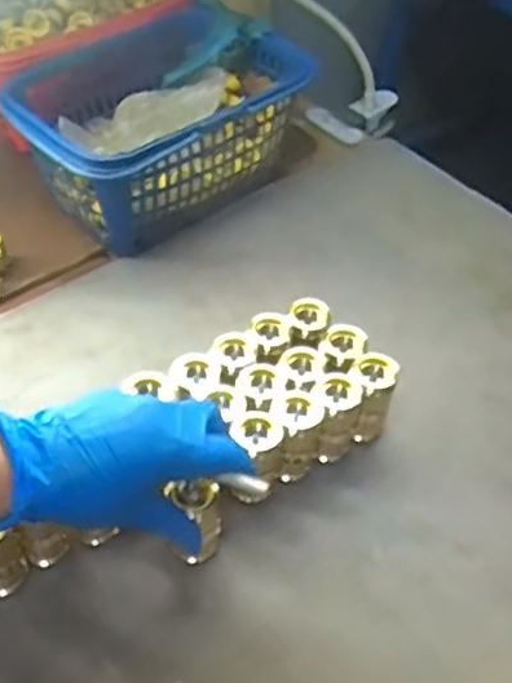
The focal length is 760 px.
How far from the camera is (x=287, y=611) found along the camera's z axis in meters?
0.458

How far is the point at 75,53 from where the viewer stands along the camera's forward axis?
0.727m

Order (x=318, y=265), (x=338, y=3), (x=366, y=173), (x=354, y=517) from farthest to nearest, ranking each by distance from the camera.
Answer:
(x=338, y=3) > (x=366, y=173) > (x=318, y=265) > (x=354, y=517)

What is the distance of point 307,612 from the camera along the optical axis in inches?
18.07

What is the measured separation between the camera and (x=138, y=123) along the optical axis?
2.291ft

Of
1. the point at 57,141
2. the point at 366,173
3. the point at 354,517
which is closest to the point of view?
the point at 354,517

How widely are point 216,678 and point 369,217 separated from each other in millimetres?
442

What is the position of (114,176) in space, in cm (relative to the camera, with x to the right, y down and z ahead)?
(-11.1, -12.7, 60.2)

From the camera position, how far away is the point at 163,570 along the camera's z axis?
47.3cm

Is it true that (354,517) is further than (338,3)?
No

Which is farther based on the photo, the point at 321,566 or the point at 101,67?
the point at 101,67

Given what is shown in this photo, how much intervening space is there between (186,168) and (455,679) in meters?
0.430

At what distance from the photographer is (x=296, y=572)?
479mm

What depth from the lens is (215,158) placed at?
0.654 metres

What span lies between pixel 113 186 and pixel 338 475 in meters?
0.285

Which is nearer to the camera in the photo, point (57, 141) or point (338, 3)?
point (57, 141)

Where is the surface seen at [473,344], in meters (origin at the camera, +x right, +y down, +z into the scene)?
(0.169, 0.004, 0.620)

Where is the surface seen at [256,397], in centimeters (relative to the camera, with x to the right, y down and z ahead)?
(0.0, 3.7, 50.8)

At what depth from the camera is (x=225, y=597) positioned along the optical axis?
462mm

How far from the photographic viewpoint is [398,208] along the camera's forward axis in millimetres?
734

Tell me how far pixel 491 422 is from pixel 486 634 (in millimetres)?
168

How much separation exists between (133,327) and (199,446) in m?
0.250

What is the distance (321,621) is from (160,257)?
1.185 ft
